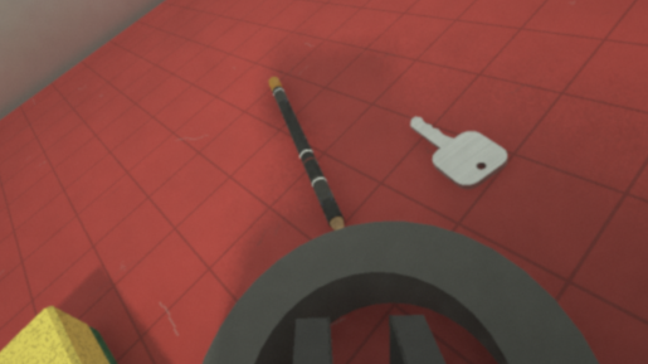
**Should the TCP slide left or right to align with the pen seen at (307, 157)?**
Left

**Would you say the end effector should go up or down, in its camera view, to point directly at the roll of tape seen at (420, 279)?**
Up

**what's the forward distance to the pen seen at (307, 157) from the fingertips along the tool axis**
Approximately 10.2cm

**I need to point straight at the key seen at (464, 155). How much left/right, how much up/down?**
5.2cm to the right, then 4.0cm up

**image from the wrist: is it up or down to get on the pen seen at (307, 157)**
Up

